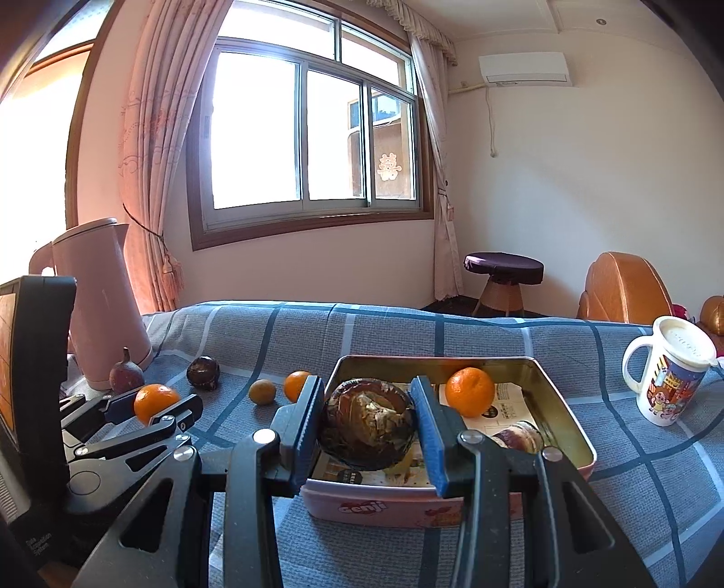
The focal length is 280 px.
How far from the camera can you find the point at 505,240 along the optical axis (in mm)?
2158

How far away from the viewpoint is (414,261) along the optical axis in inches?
83.81

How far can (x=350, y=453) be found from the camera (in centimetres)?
9.5

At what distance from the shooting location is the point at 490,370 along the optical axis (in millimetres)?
260

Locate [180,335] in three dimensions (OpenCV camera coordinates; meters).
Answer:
(-0.287, 0.037, 0.362)

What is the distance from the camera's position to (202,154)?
872 millimetres

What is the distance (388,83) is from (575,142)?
156.2 cm

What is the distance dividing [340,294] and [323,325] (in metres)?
1.309

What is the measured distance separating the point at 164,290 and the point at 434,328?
0.942 metres

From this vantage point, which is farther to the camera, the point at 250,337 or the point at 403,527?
the point at 250,337

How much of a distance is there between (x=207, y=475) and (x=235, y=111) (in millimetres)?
1473

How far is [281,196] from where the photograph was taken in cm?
131.1

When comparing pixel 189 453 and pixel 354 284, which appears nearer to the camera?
pixel 189 453

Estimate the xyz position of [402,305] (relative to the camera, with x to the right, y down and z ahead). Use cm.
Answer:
(29.3, -4.6, 213.7)

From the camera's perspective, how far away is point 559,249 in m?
1.861

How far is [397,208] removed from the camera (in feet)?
6.393

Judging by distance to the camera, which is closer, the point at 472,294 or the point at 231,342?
the point at 231,342

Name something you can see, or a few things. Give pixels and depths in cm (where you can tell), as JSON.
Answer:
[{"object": "dark brown wrinkled round fruit", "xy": [366, 423], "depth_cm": 9.6}, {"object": "wall air conditioner", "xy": [524, 69]}, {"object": "sliding window", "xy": [312, 131]}, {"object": "cushioned stool", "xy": [503, 268], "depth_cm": 167.6}, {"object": "checked-cloth table", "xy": [497, 344], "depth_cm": 28.4}, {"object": "open pink metal tin", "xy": [565, 434], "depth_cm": 16.3}]
